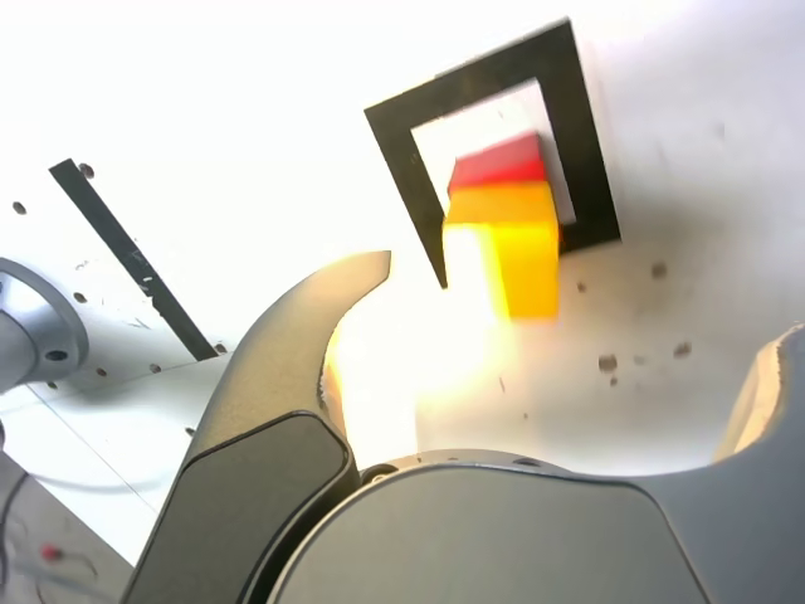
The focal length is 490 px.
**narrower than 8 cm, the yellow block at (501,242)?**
yes

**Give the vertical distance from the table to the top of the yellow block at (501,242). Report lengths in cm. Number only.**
8.8

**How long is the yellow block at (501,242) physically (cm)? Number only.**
5.3

